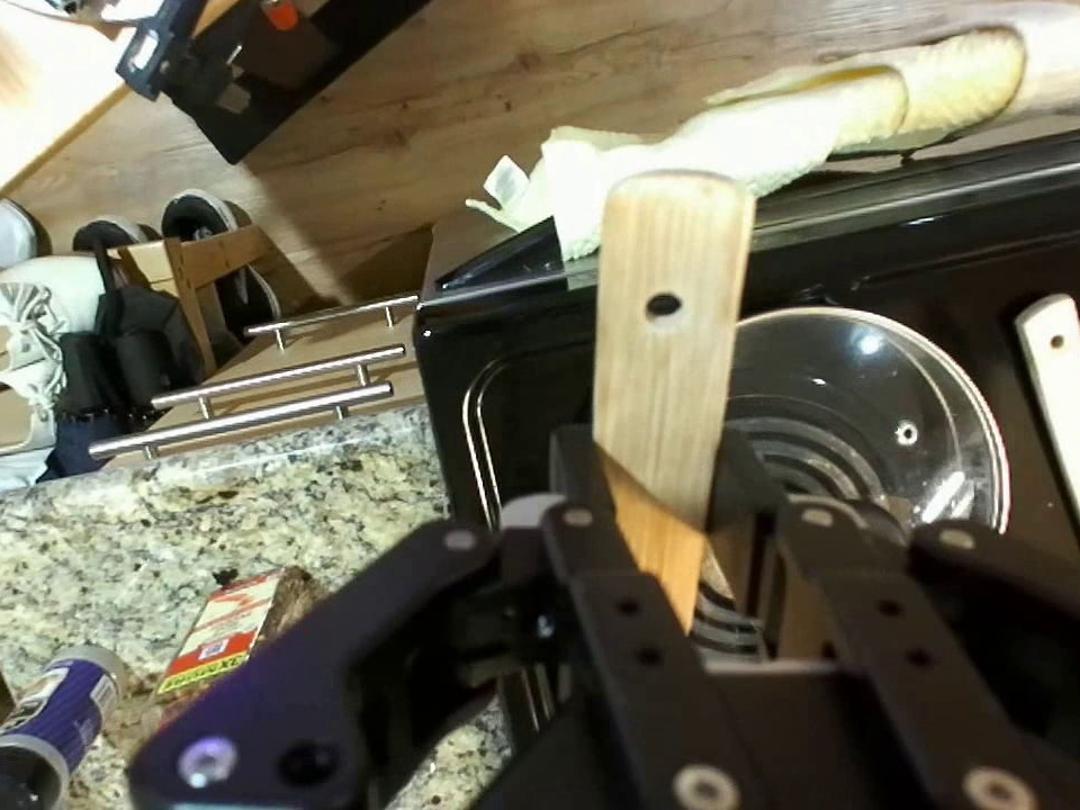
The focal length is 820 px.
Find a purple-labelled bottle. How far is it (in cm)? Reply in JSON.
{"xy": [62, 709], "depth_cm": 42.9}
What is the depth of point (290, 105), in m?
1.14
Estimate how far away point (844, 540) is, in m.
0.12
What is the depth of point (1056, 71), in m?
0.43
